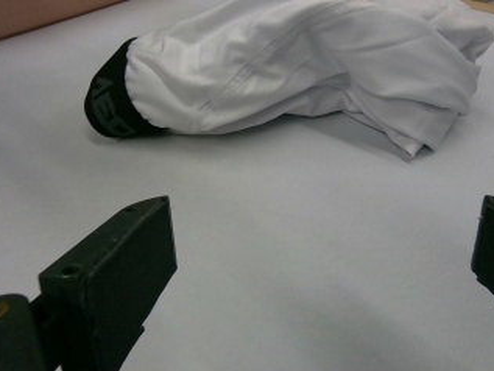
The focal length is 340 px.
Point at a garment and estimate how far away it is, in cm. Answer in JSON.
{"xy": [371, 58], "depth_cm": 17.7}
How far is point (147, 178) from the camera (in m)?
0.190
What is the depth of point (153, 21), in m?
0.350
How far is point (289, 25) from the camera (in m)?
0.174
